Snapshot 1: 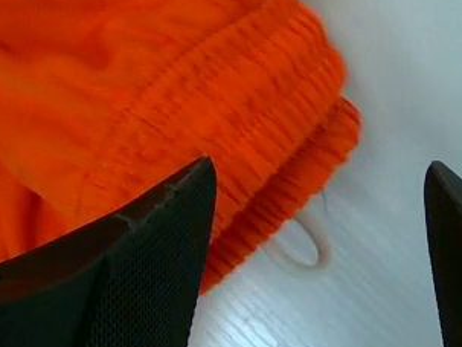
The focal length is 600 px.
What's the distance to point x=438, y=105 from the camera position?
Approximately 260 mm.
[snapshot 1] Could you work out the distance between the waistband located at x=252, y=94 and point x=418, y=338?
Looks like 172 mm.
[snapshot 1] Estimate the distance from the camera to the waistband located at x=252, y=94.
193 mm or so.
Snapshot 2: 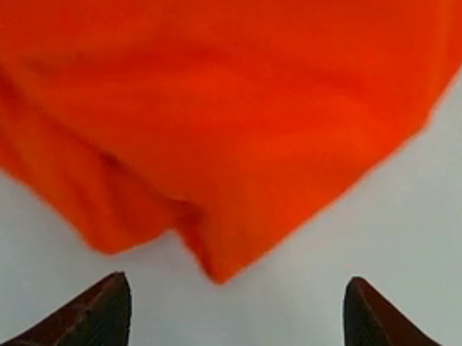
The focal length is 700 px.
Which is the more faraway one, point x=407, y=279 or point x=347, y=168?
Point x=407, y=279, by depth.
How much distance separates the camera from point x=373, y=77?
Its depth is about 243 mm.
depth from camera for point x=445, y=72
It's roughly 264 mm from the lens.
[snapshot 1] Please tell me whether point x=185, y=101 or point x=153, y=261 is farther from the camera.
Point x=185, y=101.
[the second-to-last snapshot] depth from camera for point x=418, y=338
Roughly 297 mm from the viewpoint.
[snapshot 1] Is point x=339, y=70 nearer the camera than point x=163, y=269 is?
no
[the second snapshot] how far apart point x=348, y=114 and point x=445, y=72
It's about 49 mm.
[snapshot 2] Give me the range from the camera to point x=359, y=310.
Close to 123 mm.
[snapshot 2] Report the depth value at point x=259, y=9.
I'd say 229 mm.
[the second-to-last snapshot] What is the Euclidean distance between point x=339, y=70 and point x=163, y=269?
roughly 117 mm
